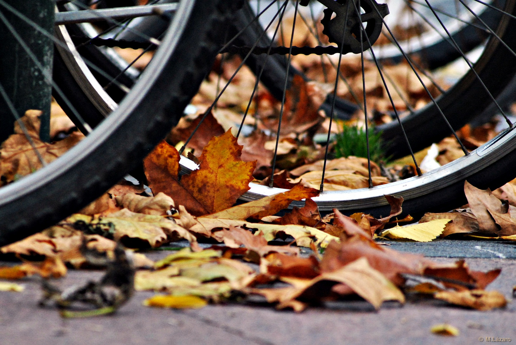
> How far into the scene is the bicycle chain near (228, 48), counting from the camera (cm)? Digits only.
83.2
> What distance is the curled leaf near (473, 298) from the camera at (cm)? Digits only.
54.5
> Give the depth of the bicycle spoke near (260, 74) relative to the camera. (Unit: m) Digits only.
0.776
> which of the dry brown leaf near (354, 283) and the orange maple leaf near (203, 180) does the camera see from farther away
orange maple leaf
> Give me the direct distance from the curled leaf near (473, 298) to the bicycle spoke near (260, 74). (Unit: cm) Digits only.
32.0
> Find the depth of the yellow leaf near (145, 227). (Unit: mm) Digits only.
633
